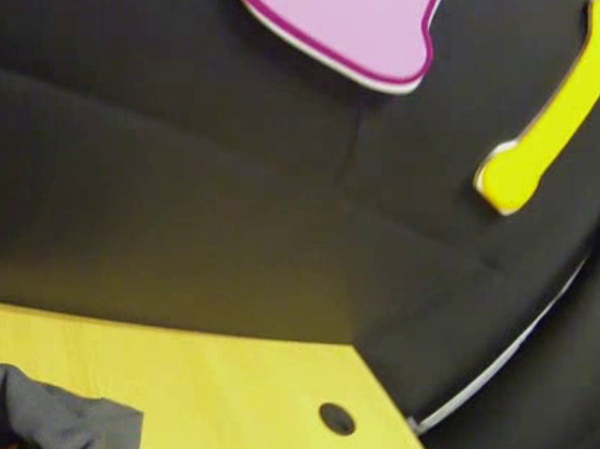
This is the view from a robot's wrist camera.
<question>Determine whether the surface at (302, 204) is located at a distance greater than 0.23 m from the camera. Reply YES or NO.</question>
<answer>YES</answer>
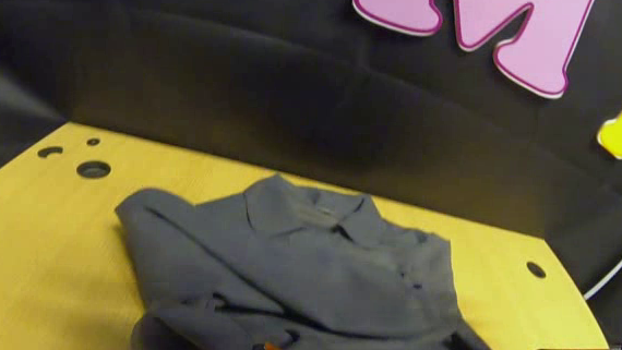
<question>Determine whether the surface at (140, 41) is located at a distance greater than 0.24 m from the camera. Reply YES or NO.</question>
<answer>YES</answer>
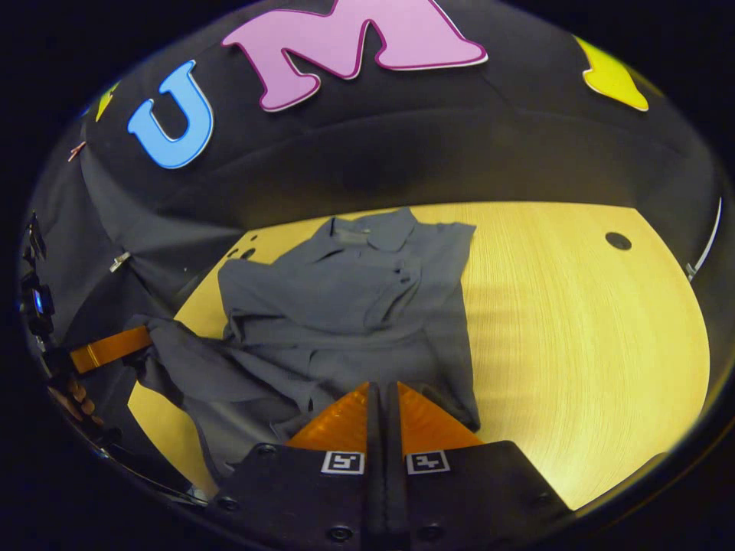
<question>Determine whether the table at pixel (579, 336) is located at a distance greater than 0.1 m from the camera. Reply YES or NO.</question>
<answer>YES</answer>
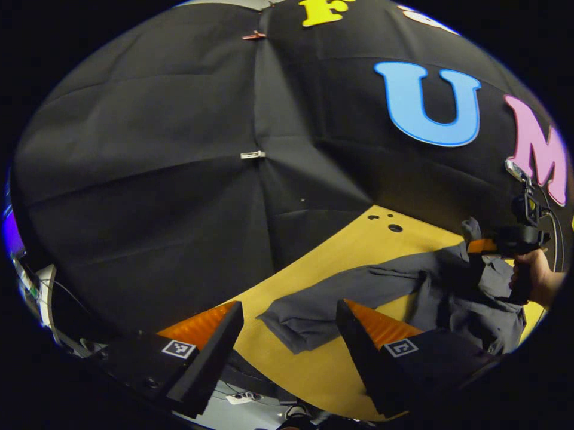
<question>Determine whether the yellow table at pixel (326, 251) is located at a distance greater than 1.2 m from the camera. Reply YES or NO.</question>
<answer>NO</answer>
